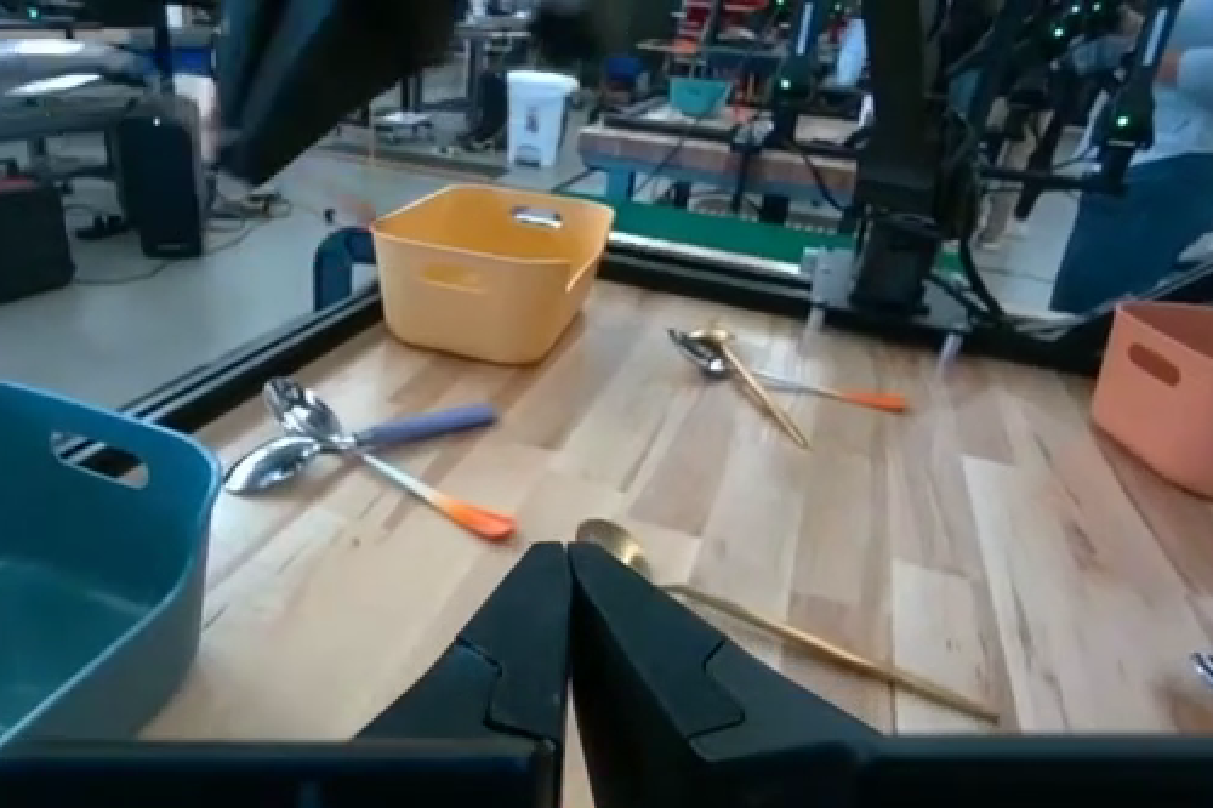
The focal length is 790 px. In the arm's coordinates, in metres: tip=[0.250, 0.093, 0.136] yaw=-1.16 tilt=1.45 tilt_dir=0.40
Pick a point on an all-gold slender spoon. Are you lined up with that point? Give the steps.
All-gold slender spoon: at (782, 624)
Spot straight below the gripper: below the picture
Gap right in the picture ~ 0.119 m
Gap up in the picture ~ 0.171 m
Picture right, in the arm's axes = (cos(yaw), sin(yaw)) = (cos(-1.16), sin(-1.16)) = (0.399, -0.917)
Picture up, in the arm's axes = (-sin(yaw), cos(yaw)) = (0.917, 0.399)
Move = gap right * picture right + gap up * picture up = 0.119 * (0.399, -0.917) + 0.171 * (0.917, 0.399) = (0.204, -0.041) m
Target = tip + move = (0.250, 0.093) + (0.204, -0.041) = (0.454, 0.052) m
Distance to move = sqrt(0.204**2 + (-0.041)**2) = 0.208 m
Lined up (within 0.02 m)? 0.208 >= 0.02, so no
